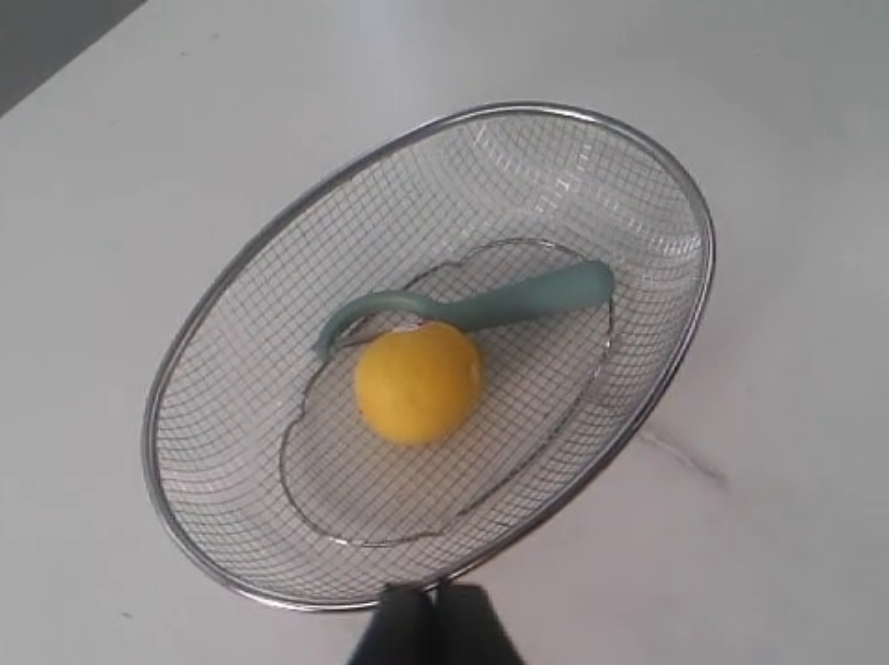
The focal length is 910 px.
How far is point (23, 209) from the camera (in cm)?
62.6
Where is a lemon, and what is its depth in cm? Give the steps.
Location: (416, 380)
Edge pixels: (356, 399), (480, 372)
Apparent size = sqrt((480 - 356)**2 + (399 - 372)**2) = 127 px
True size ~ 6.1 cm
Distance from the camera = focal length * true size / apparent size = 910 * 6.1 / 127 = 43.7 cm
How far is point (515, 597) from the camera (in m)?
0.422
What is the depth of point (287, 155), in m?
0.599
